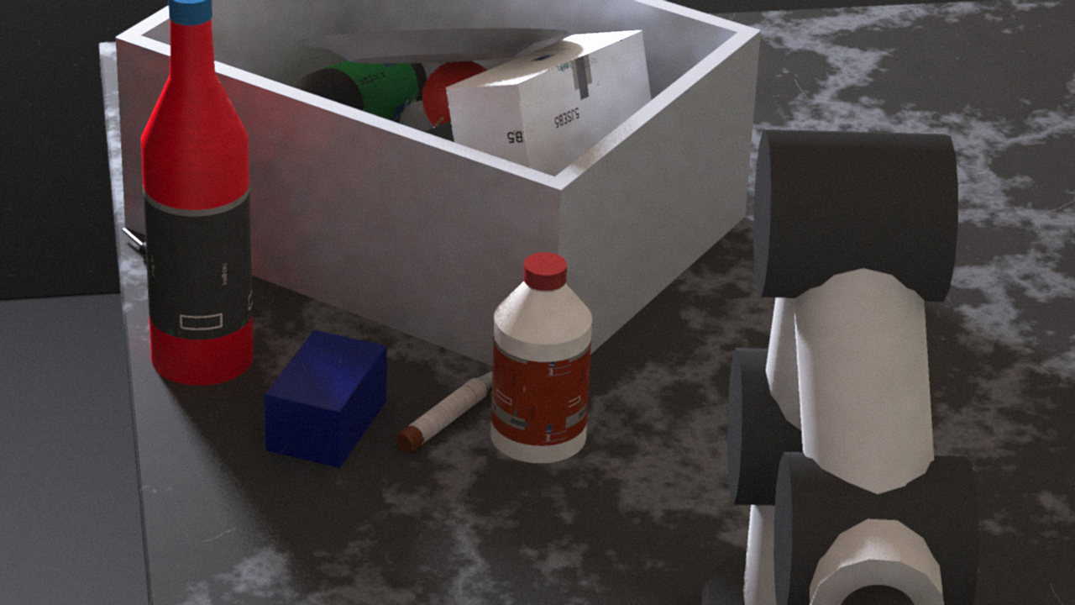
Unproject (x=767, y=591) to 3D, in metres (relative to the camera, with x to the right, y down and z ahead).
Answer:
(0.146, 0.184, 1.850)

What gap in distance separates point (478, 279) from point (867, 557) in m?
0.595

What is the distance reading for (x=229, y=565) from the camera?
195.4 cm

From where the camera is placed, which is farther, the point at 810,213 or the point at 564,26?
the point at 564,26

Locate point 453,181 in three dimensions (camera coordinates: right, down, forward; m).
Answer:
(-0.061, -0.087, 2.104)

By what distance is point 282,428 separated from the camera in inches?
80.64

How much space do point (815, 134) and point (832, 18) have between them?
3.371ft

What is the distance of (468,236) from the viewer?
83.46 inches

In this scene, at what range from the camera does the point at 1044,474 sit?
207.4cm

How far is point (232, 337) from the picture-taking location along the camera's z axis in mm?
2121

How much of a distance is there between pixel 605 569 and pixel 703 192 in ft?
1.364

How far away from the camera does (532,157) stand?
6.993 ft

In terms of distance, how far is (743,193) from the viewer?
2343mm

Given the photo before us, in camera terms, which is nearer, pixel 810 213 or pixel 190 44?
pixel 810 213

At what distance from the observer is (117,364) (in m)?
3.646

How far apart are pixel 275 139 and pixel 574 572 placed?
43.7 cm

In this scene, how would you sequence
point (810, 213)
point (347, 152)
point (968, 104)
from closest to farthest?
point (810, 213), point (347, 152), point (968, 104)
